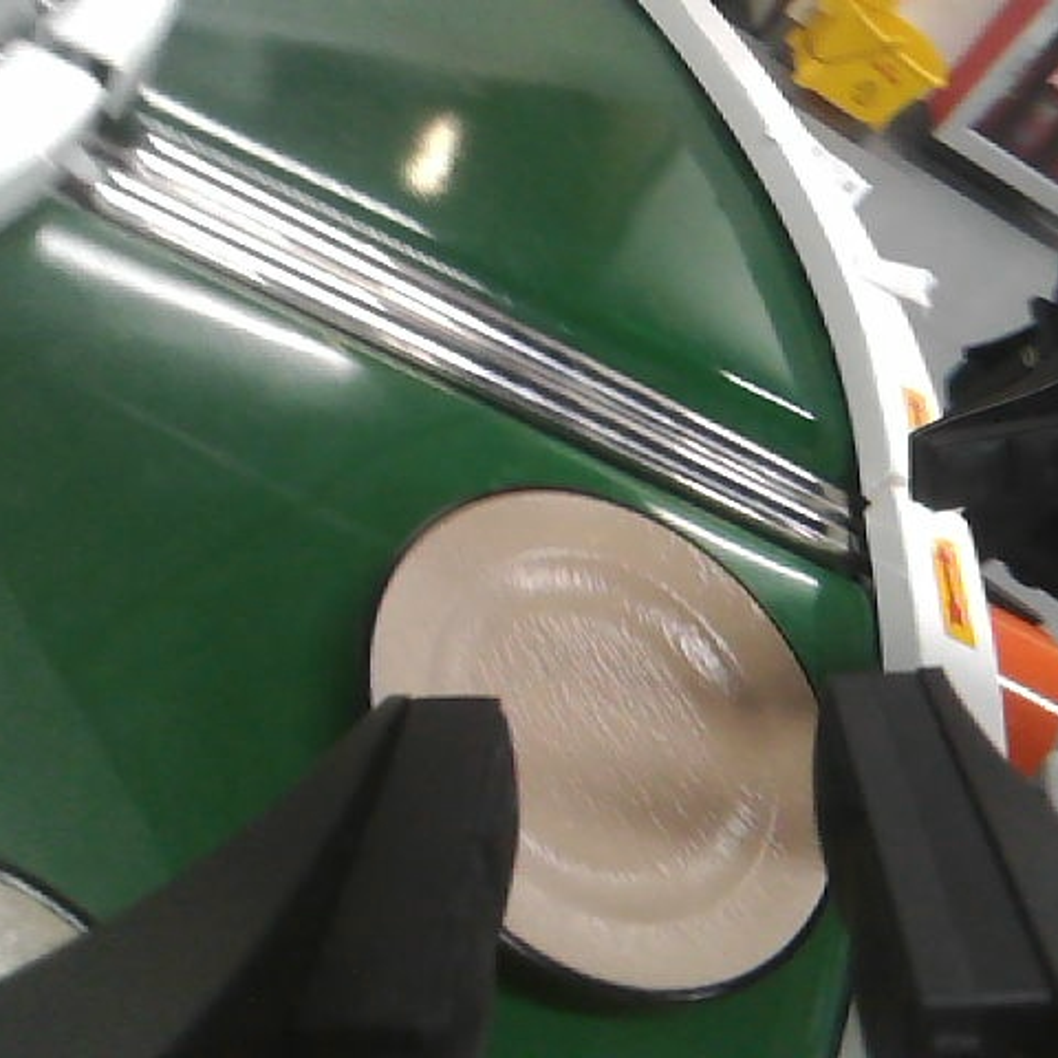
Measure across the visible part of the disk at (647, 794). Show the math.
True size ≈ 22.8 cm
Endpoints: (482, 498), (749, 975)
Apparent size = √((749 − 482)² + (975 − 498)²) = 547 px
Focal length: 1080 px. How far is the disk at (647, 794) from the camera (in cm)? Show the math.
Distance from the camera = focal length × true size ÷ apparent size = 1080 × 22.8 ÷ 547 = 45.0 cm
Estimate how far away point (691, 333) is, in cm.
75.4
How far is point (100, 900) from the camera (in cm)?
33.4
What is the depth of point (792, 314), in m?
0.85
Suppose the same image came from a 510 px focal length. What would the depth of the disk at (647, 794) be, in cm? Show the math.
Distance from the camera = focal length × true size ÷ apparent size = 510 × 22.8 ÷ 547 = 21.3 cm
